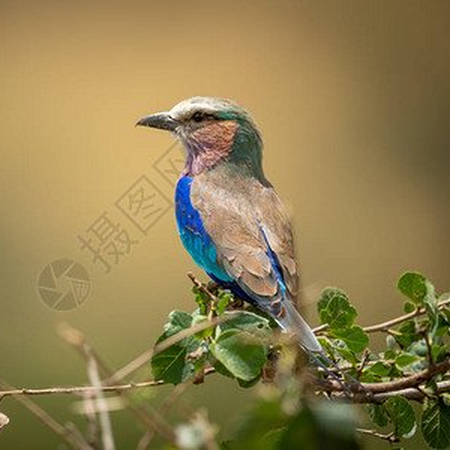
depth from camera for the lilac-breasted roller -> ~1.11 meters
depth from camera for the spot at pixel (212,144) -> ~1.22 meters
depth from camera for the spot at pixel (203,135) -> ~1.23 meters
